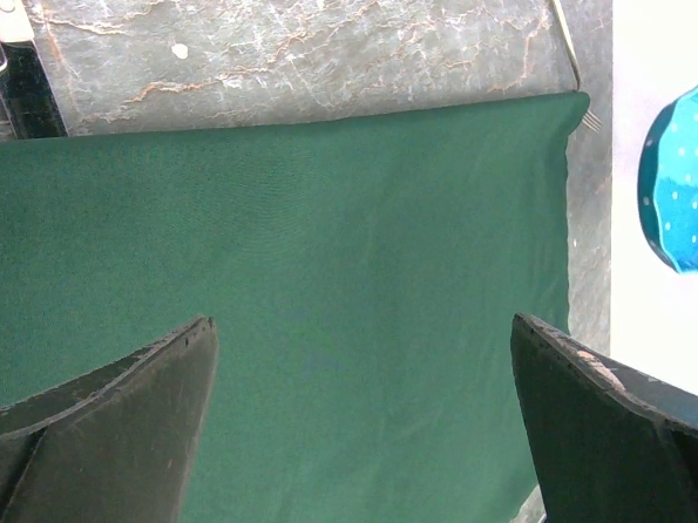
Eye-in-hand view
The surface at (x=36, y=48) lies at roughly 7.6 inches from the camera.
The direct distance between the surface at (x=357, y=470) and the surface at (x=38, y=447) works out to 12.0 inches.
Along the camera's viewing axis, the surface at (x=505, y=222) is 18.5 inches out.
